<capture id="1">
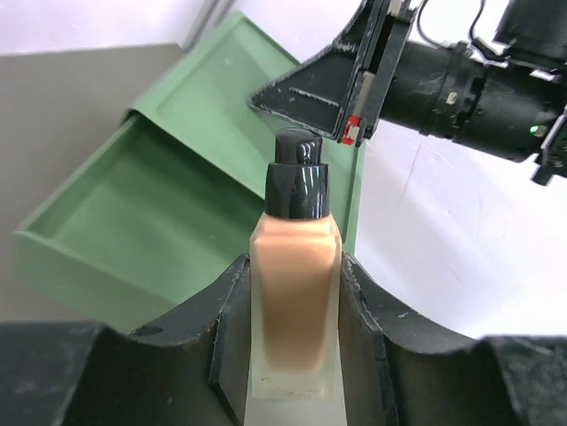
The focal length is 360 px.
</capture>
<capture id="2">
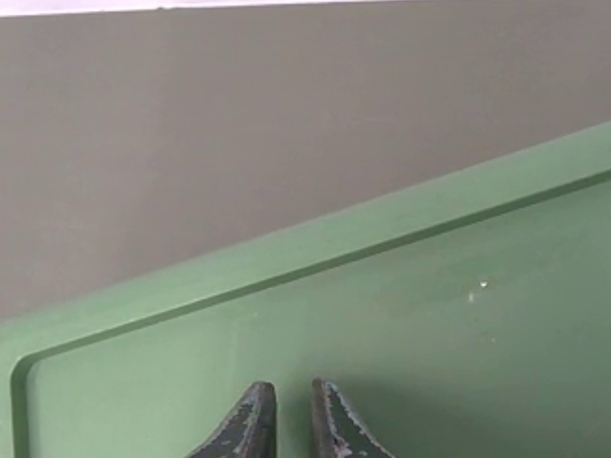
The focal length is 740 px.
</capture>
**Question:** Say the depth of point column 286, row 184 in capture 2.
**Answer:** Roughly 41 centimeters from the viewpoint.

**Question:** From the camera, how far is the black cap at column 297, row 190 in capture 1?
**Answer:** It's about 13 centimeters away.

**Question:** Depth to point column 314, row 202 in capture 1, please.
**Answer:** Approximately 13 centimeters.

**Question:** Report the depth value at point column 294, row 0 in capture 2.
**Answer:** 46 centimeters.

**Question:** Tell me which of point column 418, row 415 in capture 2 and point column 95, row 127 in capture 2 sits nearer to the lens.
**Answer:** Point column 418, row 415 in capture 2 is closer.

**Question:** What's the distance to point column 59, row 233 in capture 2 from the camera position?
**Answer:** It's about 45 centimeters away.

